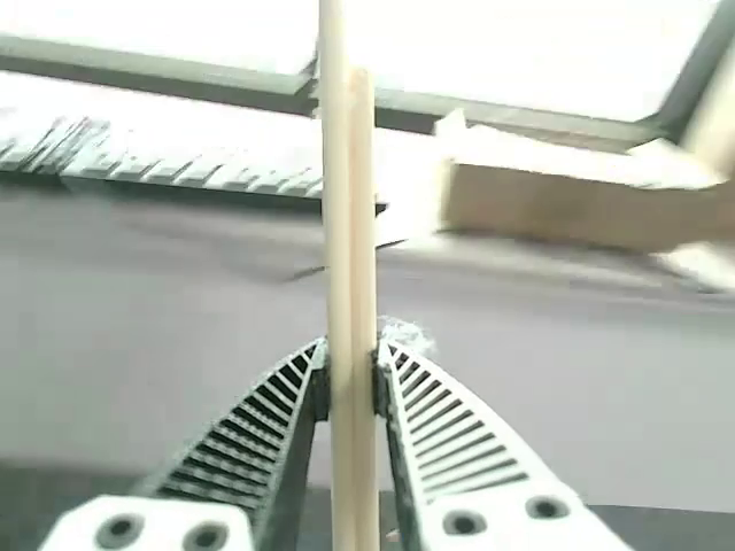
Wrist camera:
Q: For my depth test, please say which of point (691, 505) and point (587, 202) is the farther object.
A: Point (691, 505)
Q: Estimate, in the real 3D scene, the distance from point (277, 255) to point (587, 202). A rough figure will do.
A: 220 mm
Q: What depth does the camera see point (572, 51) at? A rough figure will do.
A: 592 mm
